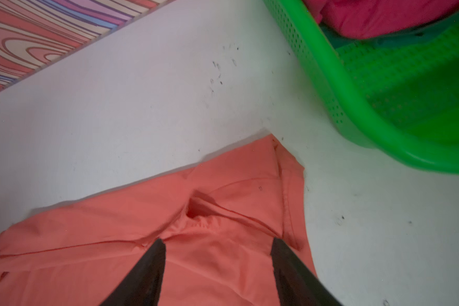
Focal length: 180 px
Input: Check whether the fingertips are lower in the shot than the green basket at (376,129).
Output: yes
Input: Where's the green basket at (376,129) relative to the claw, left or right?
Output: right
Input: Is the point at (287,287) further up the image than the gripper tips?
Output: no
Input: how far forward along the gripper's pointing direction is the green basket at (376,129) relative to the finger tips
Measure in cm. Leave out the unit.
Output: 3.6
